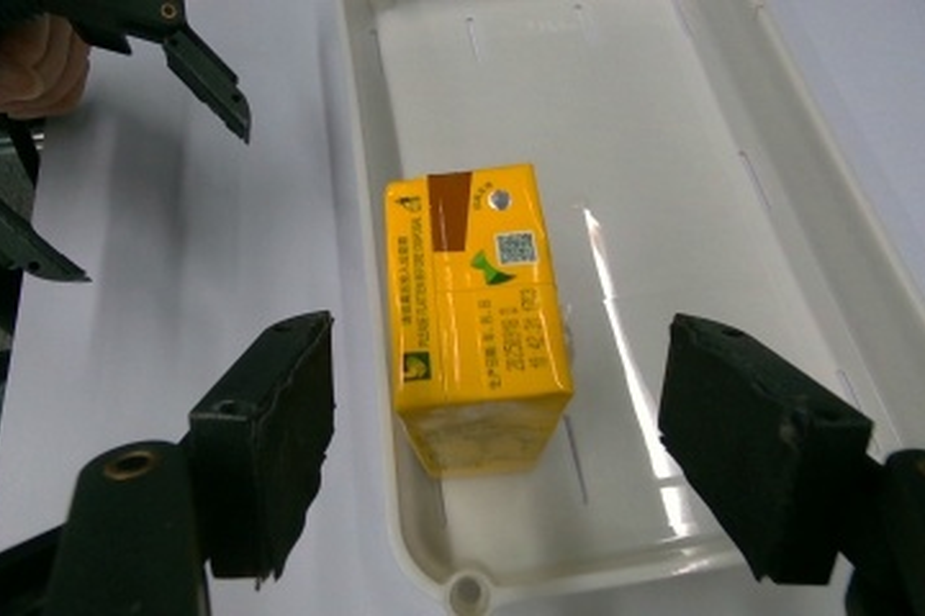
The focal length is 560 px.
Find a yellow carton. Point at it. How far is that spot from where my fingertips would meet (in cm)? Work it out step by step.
Where the fingertips would meet: at (488, 340), depth ~ 11.2 cm
Yellow carton: at (479, 365), depth ~ 12.8 cm
Ahead = object depth - fingertip depth = 12.8 - 11.2 = 1.6 cm
Right of the fingertips ~ -0.1 cm
Down from the fingertips ~ 0.7 cm
Total distance = sqrt(ahead**2 + right**2 + down**2) = sqrt(1.6**2 + (-0.1)**2 + 0.7**2) = 1.7 cm
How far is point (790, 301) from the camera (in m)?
0.249
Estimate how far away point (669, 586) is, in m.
0.204
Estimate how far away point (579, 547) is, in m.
0.208
